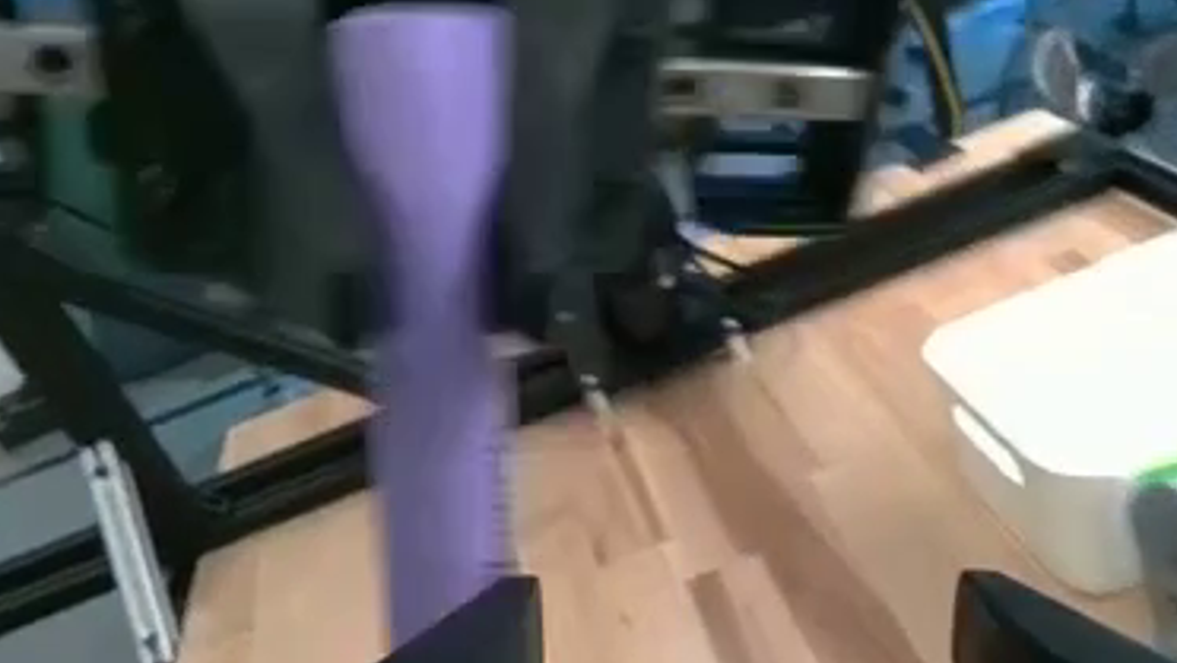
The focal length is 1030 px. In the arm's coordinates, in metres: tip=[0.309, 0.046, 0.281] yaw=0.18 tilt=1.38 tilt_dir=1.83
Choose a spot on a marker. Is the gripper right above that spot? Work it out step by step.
Marker: pixel (433, 344)
Going straight down, the gripper lands: below the picture
Gap right in the picture ≈ -0.028 m
Gap up in the picture ≈ 0.022 m
Picture right, in the arm's axes = (cos(yaw), sin(yaw)) = (cos(0.18), sin(0.18)) = (0.984, 0.179)
Picture up, in the arm's axes = (-sin(yaw), cos(yaw)) = (-0.179, 0.984)
Move = gap right × picture right + gap up × picture up = -0.028 × (0.984, 0.179) + 0.022 × (-0.179, 0.984) = (-0.031, 0.017) m
Goal = tip + move = (0.309, 0.046) + (-0.031, 0.017) = (0.278, 0.063) m
Distance to move = √((-0.031)² + 0.017²) = 0.035 m
Lined up (within 0.02 m)? 0.035 ≥ 0.02, so no
